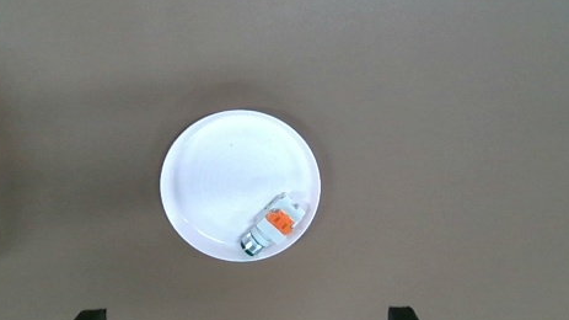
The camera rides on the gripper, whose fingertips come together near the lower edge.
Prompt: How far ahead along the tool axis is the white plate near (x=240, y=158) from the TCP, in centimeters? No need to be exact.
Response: 39cm

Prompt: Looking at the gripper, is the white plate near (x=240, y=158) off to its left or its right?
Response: Left

